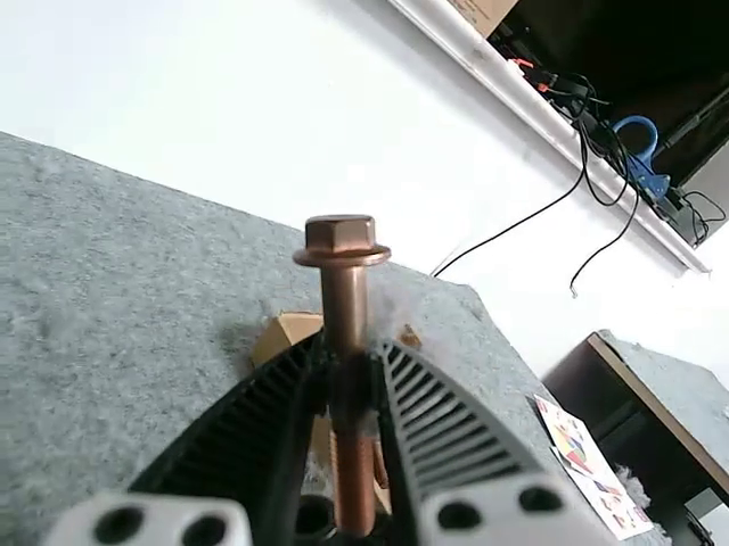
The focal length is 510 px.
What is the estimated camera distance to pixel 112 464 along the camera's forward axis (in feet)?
0.752

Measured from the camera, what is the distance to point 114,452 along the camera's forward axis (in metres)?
0.235

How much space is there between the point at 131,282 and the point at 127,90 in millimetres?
155

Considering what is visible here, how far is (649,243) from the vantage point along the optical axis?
0.912 m

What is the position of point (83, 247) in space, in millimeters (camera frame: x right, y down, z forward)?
(-178, -17, 326)

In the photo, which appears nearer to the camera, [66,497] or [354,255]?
[354,255]

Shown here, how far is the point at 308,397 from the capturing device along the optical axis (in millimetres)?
108

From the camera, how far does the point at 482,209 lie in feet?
2.247

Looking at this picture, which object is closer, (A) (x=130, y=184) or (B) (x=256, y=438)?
(B) (x=256, y=438)

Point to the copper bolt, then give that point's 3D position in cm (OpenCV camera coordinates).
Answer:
(344,342), at (-0.4, 1.5, 11.2)

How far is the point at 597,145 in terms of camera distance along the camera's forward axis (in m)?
0.656

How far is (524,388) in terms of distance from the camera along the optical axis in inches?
24.74

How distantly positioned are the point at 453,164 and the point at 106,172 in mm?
366

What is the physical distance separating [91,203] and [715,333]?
5.219 feet

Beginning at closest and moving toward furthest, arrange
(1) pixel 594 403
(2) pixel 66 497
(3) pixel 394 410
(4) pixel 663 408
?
(3) pixel 394 410
(2) pixel 66 497
(4) pixel 663 408
(1) pixel 594 403

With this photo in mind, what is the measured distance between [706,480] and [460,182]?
2.737ft

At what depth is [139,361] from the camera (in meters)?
0.285

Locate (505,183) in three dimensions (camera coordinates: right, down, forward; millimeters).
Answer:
(182, -118, 668)
